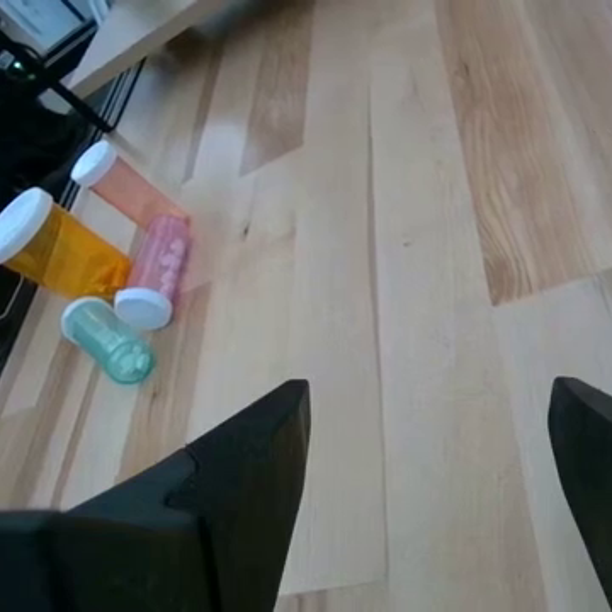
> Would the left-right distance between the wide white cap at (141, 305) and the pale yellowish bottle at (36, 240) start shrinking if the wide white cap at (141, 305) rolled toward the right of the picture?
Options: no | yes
no
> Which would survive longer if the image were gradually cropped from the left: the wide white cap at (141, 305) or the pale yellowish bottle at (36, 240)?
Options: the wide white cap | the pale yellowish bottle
the wide white cap
